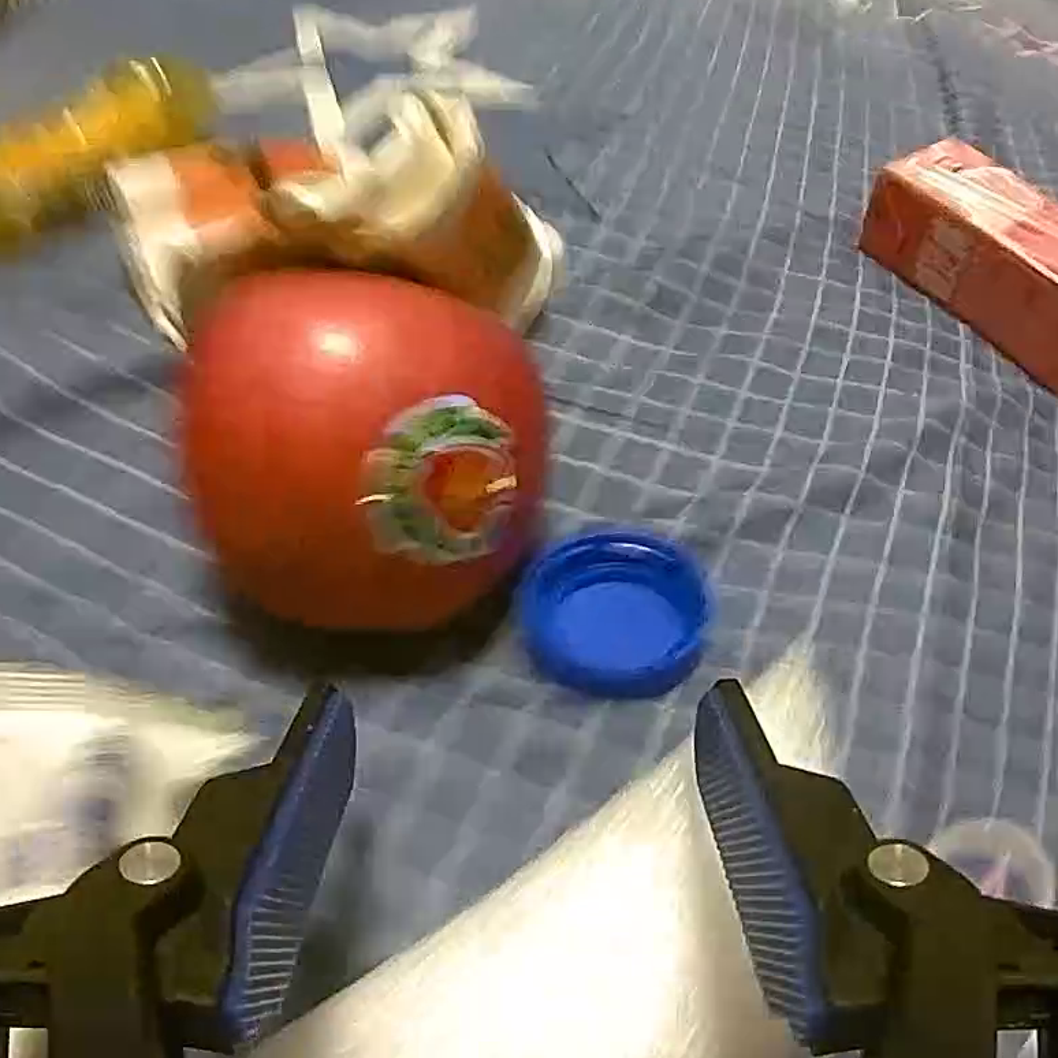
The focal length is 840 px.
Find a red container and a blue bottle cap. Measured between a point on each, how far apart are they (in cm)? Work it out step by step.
Red container: at (367, 451), depth ≈ 15.3 cm
Blue bottle cap: at (615, 611), depth ≈ 18.8 cm
Difference across the image ≈ 6.1 cm
Depth difference = 18.8 - 15.3 = 3.5 cm
Distance = sqrt(difference across the image^2 + depth difference^2) = sqrt(6.1^2 + 3.5^2) = 7.0 cm
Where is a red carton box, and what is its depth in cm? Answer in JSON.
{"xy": [1043, 294], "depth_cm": 23.3}
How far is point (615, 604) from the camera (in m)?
0.189
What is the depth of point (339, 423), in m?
0.153
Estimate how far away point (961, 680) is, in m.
0.182
